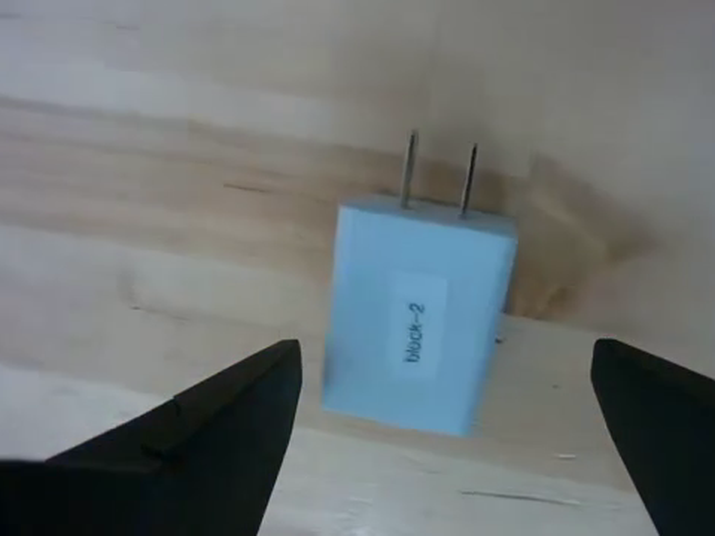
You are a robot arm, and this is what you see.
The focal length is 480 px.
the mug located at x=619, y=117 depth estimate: Not found
